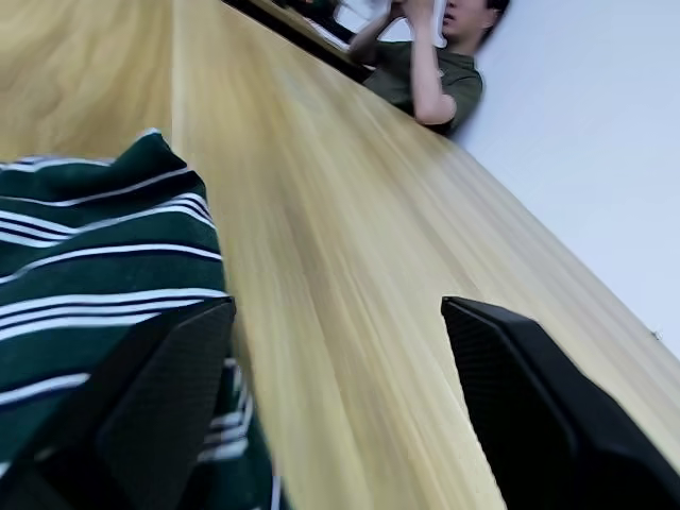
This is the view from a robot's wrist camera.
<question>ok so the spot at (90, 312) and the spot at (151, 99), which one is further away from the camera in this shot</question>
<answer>The spot at (151, 99).</answer>
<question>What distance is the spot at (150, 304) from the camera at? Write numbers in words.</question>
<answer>Twelve centimetres.</answer>
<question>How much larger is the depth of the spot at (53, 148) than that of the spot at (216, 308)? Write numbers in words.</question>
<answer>Eight centimetres.</answer>
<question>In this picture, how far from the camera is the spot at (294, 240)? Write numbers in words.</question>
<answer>Twenty-two centimetres.</answer>
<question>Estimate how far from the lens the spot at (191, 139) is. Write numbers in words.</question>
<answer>Twenty-five centimetres.</answer>
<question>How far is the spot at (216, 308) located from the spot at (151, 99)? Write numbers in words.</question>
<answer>Twenty-five centimetres.</answer>
